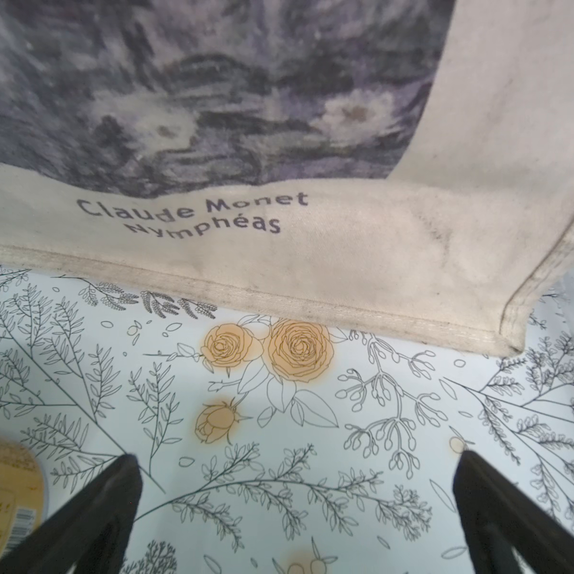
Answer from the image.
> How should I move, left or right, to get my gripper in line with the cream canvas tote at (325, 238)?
right
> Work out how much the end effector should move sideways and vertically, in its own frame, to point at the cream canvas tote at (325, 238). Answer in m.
0.016 m to the right and 0.038 m up
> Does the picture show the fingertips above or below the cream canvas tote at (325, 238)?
below
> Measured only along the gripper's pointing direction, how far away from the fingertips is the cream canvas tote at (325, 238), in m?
0.081 m
